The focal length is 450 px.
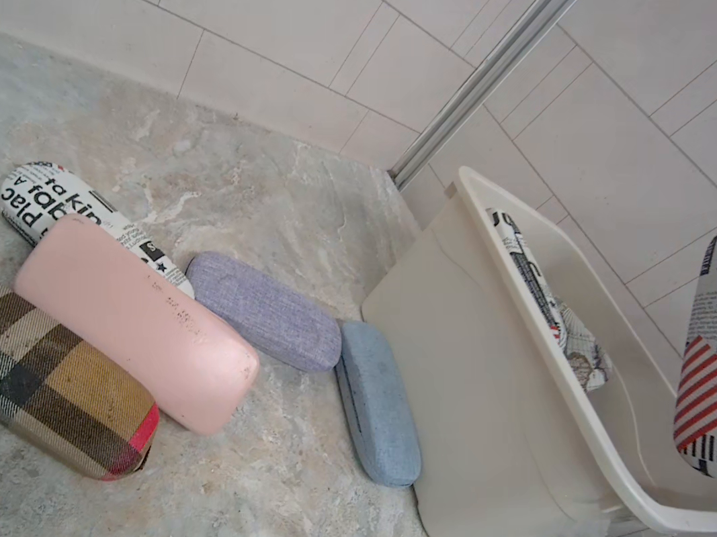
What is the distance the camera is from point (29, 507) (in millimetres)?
205

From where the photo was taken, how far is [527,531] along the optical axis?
0.348 m

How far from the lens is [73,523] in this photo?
214 millimetres

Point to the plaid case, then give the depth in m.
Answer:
[18,369], 0.214 m

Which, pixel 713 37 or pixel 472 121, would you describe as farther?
pixel 472 121

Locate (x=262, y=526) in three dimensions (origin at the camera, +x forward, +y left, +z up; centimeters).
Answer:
(29.0, 6.7, -17.0)

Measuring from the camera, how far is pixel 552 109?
0.766 metres

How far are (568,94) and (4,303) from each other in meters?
0.764

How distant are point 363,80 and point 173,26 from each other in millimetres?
291

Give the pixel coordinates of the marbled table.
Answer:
[275,533]

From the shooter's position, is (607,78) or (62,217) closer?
(62,217)

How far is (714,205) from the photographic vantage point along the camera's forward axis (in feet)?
2.078

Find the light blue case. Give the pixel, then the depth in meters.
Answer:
(377, 401), 0.403 meters

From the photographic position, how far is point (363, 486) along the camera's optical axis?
1.230 ft

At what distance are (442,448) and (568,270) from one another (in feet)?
1.037

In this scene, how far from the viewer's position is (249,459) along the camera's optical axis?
31.5 cm

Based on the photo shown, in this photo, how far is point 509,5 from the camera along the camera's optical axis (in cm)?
75.4

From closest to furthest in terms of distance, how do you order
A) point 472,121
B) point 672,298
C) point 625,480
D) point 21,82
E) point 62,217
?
point 62,217
point 625,480
point 21,82
point 672,298
point 472,121

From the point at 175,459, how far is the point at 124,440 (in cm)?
5.6

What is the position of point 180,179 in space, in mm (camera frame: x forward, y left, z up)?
(460, 189, 86)
